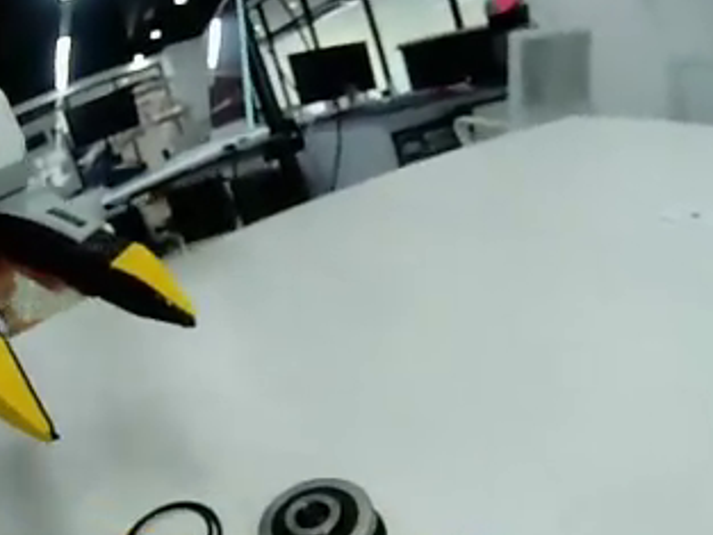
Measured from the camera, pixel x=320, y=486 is 16.3 centimetres away.
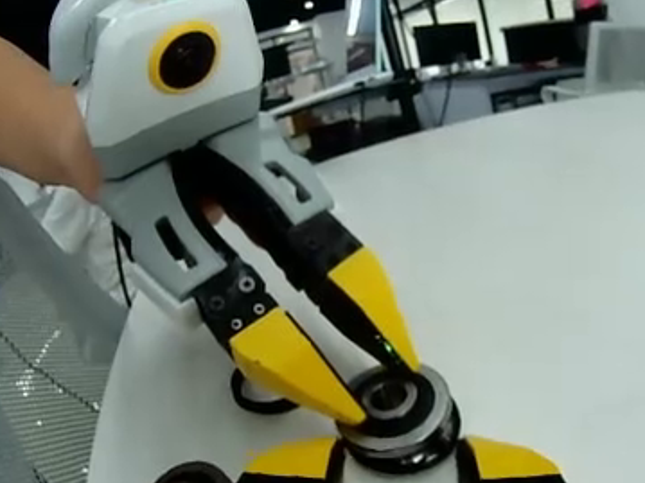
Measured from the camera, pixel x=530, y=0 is 256.8 centimetres away.
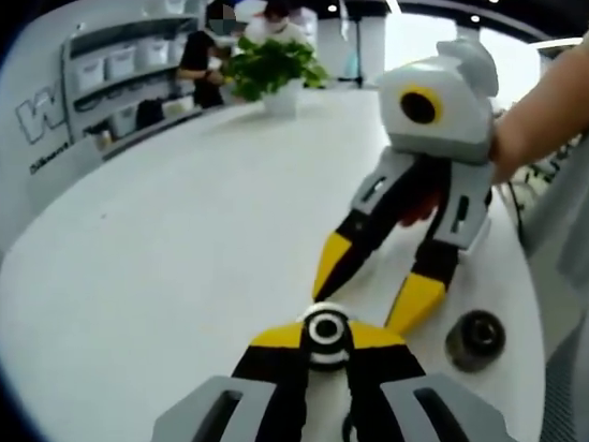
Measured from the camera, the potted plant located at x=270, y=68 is 59.2 centimetres away.
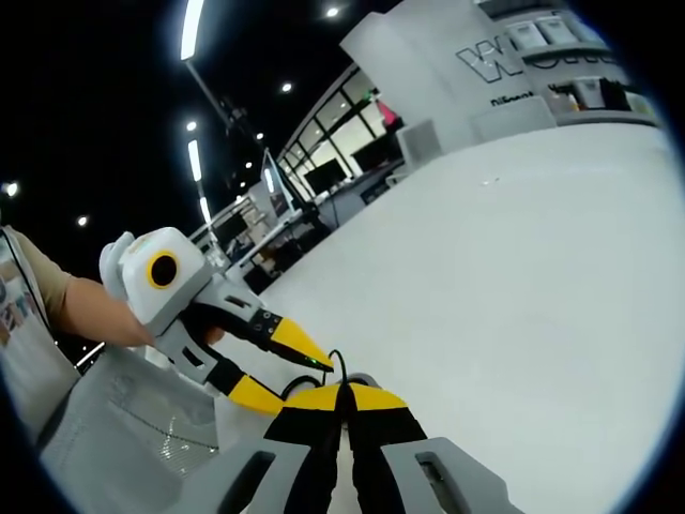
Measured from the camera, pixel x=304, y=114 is 318.4 centimetres away.
